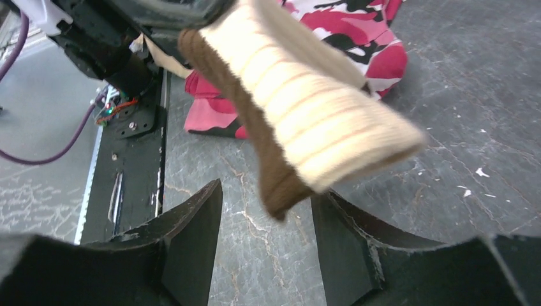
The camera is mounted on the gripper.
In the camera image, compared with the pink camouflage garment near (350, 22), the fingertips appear lower.
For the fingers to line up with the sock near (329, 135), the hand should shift 0.6 inches right.
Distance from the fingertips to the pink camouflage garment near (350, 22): 11.3 inches.
